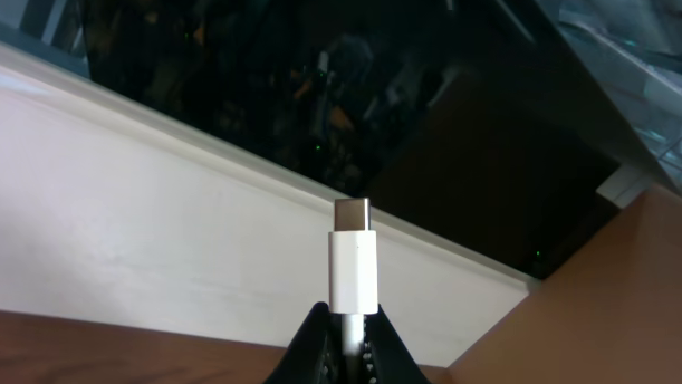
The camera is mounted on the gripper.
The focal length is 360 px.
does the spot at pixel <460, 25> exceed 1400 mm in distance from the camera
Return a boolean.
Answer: False
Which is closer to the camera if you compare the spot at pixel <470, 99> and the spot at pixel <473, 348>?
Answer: The spot at pixel <470, 99>.
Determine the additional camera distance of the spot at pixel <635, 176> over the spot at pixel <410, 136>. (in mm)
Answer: About 183 mm.
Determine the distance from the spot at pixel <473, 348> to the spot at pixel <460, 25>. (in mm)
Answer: About 903 mm.
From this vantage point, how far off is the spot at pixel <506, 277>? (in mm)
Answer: About 934 mm.
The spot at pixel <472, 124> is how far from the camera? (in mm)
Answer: About 786 mm.
